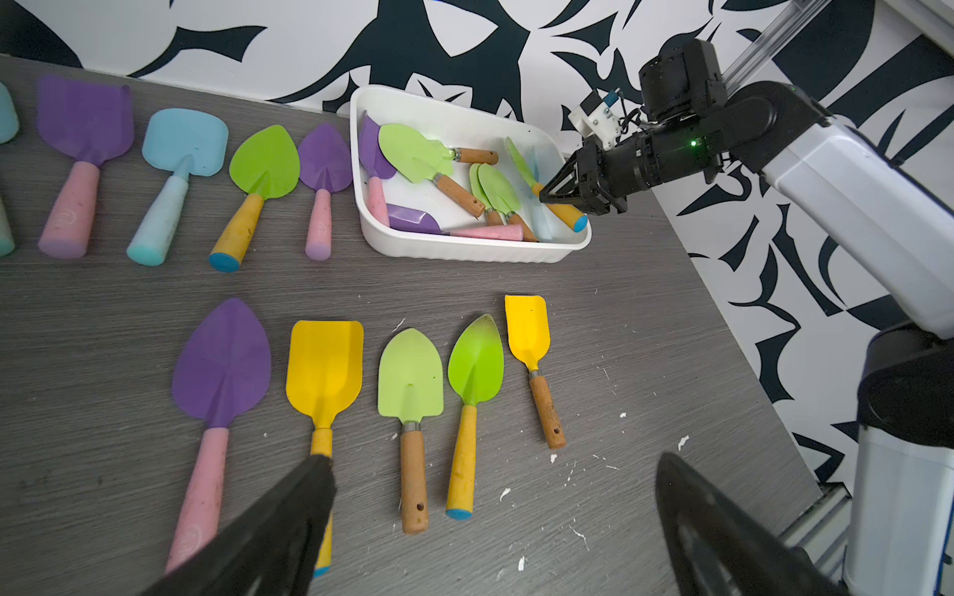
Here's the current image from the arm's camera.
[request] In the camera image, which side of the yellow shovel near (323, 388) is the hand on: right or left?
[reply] right
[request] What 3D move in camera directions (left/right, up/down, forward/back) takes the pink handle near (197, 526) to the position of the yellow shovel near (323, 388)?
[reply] right: 0.049 m, up: 0.069 m and forward: 0.086 m
